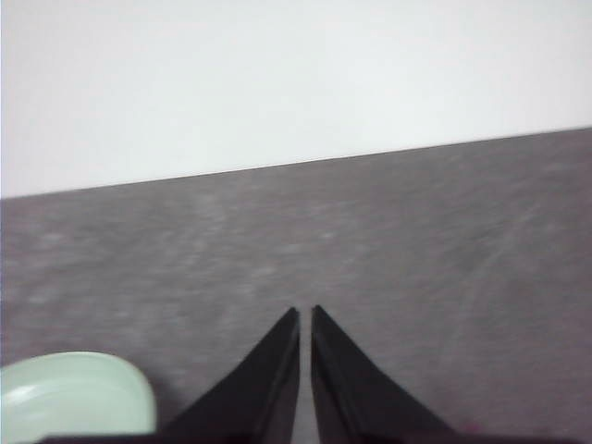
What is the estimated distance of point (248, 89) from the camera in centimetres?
69.0

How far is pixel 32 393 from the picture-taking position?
0.31 m

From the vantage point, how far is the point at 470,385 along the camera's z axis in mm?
272

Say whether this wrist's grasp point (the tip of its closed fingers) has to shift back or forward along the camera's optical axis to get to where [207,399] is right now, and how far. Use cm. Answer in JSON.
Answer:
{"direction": "back", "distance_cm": 4.7}

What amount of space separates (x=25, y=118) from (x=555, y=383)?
865mm

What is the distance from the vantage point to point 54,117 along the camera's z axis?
29.27 inches

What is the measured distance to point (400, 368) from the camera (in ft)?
0.96

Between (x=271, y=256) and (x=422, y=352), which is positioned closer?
(x=422, y=352)

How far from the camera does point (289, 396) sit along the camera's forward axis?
0.316 feet

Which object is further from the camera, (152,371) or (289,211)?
(289,211)

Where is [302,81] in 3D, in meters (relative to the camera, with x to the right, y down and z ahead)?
(-0.002, -0.225, 0.676)

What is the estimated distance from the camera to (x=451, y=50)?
0.63m

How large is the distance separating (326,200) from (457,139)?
273mm

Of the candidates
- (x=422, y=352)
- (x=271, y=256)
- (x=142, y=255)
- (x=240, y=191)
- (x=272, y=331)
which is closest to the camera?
(x=272, y=331)

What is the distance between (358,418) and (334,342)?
1.10 inches

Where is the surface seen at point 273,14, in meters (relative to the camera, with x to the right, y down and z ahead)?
(-0.046, -0.315, 0.638)

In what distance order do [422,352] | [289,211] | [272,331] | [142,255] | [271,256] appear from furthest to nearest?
[289,211] → [142,255] → [271,256] → [422,352] → [272,331]

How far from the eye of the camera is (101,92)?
2.353 feet

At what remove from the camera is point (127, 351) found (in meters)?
0.35

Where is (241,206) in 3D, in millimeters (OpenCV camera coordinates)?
(-89, -20, 602)

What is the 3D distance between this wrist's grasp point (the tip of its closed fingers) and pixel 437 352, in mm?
210

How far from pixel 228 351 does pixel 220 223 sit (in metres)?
0.25

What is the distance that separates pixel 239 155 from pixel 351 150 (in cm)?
19.8

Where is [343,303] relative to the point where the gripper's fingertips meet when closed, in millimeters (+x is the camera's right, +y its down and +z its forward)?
(34, 43, 242)

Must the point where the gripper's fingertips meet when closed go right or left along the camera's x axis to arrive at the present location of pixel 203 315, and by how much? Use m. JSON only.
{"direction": "left", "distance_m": 0.092}

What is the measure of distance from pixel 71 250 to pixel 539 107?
28.22 inches

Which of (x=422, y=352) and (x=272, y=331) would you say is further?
(x=422, y=352)
